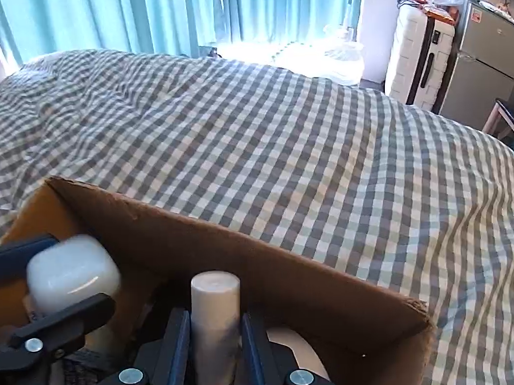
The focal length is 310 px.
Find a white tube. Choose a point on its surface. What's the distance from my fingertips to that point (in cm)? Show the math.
Where the fingertips would meet: pixel (217, 323), depth: about 12.9 cm
White tube: pixel (214, 290), depth: about 10.0 cm
Ahead = object depth - fingertip depth = 10.0 - 12.9 = -2.9 cm
Right of the fingertips: about -0.1 cm
Down from the fingertips: about -1.9 cm
Distance = sqrt(ahead^2 + right^2 + down^2) = sqrt((-2.9)^2 + (-0.1)^2 + (-1.9)^2) = 3.5 cm
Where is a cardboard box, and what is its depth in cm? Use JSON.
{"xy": [370, 335], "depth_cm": 13.4}
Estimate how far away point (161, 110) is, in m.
0.349
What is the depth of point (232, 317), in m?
0.104
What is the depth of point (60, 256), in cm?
14.3
